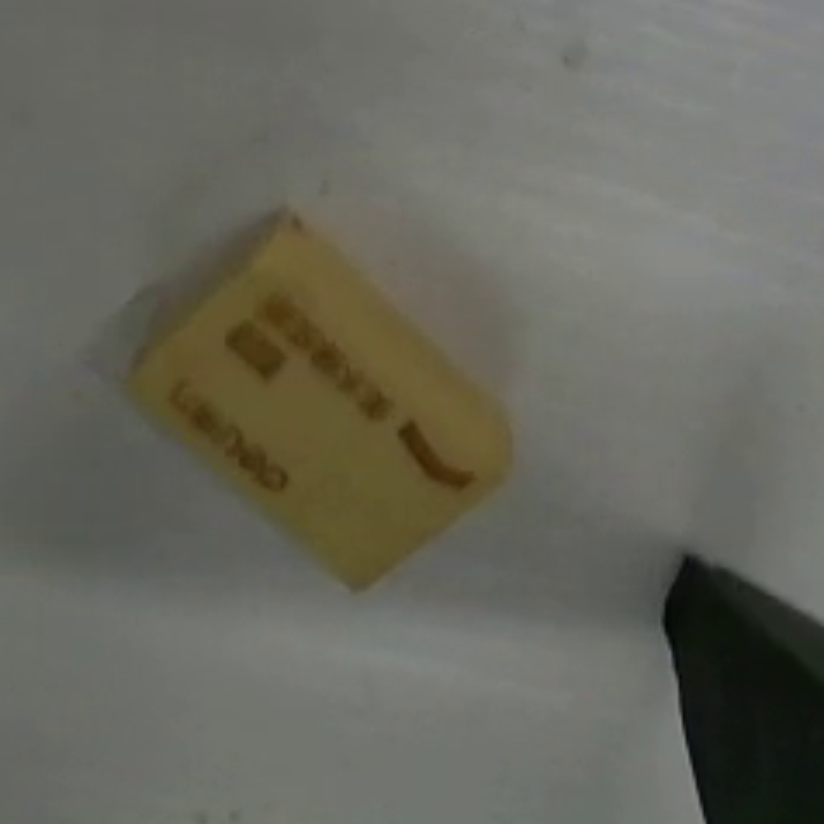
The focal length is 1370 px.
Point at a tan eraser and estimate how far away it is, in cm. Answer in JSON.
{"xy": [327, 392], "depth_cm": 12.9}
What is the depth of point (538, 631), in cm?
15.4
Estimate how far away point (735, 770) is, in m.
0.13
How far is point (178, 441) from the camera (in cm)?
13.2
